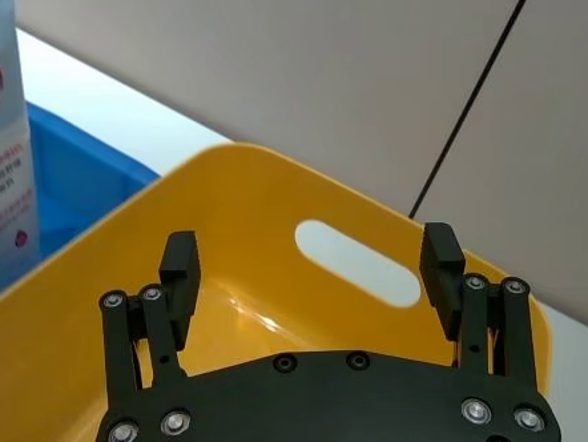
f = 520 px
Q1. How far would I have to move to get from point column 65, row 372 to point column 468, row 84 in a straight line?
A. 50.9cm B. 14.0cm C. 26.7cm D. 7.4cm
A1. C

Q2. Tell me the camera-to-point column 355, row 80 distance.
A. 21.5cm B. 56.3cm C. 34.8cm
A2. C

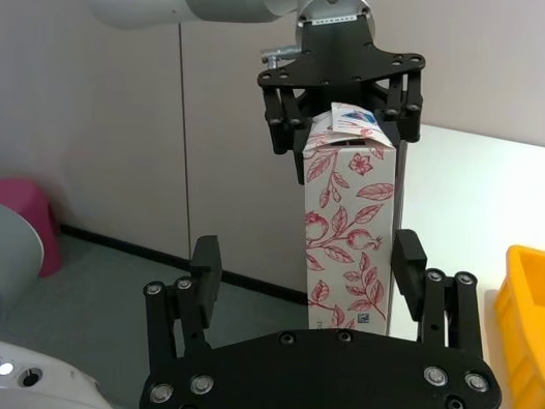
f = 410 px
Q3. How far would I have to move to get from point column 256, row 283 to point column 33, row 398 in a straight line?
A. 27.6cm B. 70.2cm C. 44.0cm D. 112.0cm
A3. B

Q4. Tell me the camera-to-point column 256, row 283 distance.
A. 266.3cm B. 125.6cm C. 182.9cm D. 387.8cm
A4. B

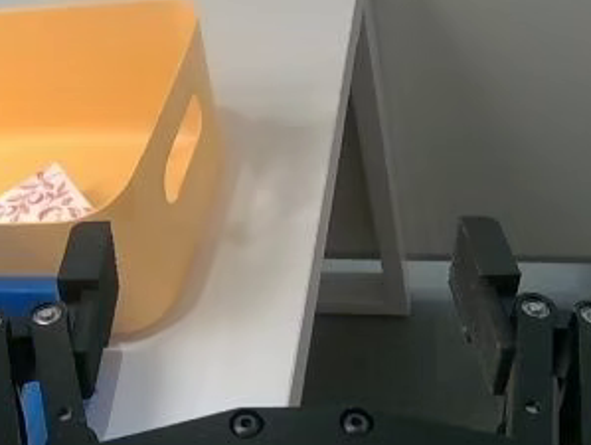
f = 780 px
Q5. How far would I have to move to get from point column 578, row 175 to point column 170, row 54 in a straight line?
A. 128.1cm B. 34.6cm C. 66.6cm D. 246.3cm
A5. C

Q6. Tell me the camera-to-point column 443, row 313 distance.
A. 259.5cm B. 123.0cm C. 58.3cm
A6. B

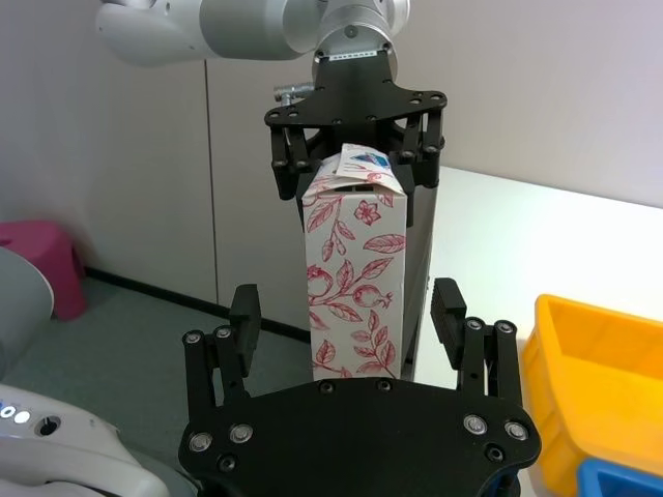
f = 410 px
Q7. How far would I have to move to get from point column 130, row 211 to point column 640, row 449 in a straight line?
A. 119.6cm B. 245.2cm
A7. A

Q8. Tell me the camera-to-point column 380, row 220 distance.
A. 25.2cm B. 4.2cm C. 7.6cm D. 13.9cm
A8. D

